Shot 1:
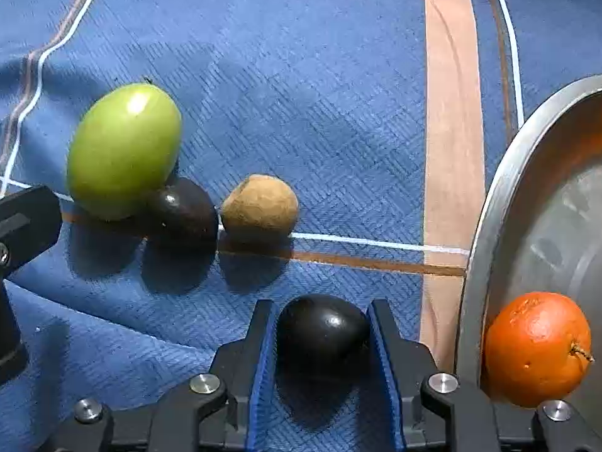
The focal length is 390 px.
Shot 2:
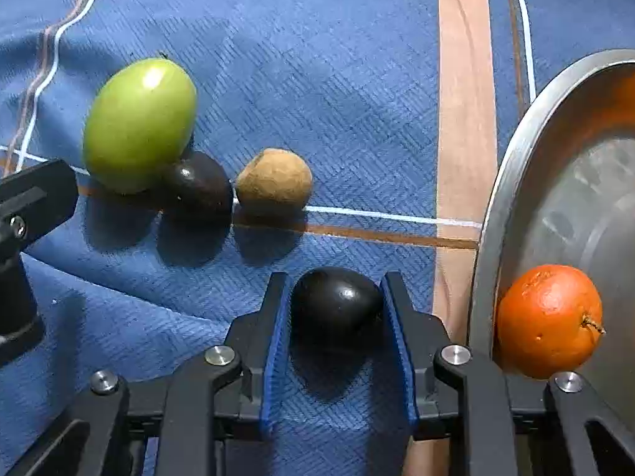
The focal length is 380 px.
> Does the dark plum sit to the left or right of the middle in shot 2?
left
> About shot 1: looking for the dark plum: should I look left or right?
left
